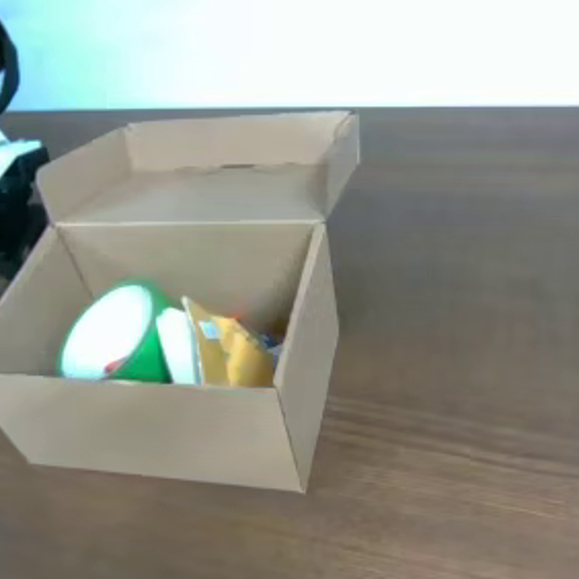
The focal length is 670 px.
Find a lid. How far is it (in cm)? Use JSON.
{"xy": [253, 167], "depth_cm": 53.8}
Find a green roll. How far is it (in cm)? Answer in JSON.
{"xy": [111, 348], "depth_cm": 40.8}
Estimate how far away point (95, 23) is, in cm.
72.8
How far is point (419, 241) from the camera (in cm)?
53.8
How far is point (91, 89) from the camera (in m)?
0.793
